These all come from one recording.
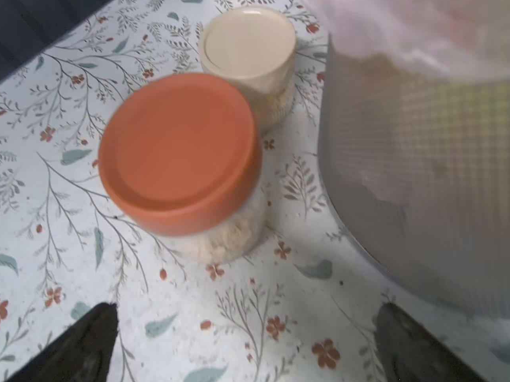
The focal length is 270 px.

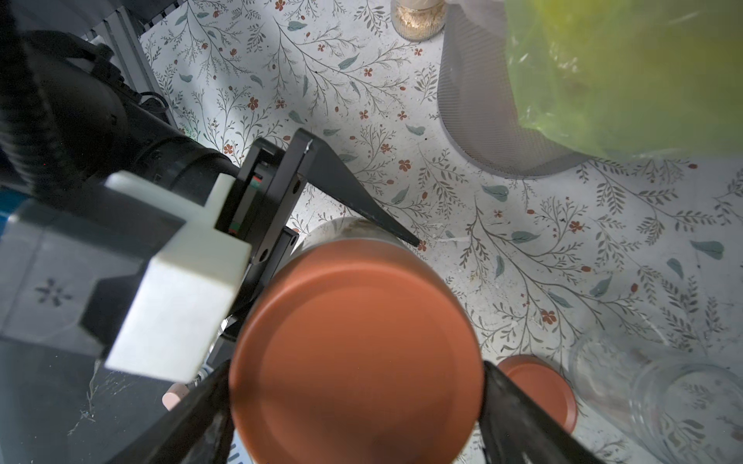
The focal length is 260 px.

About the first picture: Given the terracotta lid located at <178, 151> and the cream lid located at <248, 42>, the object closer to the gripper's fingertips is the terracotta lid.
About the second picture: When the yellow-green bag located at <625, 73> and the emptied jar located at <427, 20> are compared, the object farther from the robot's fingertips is the emptied jar.
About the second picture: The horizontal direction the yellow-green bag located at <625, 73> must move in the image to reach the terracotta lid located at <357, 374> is left.
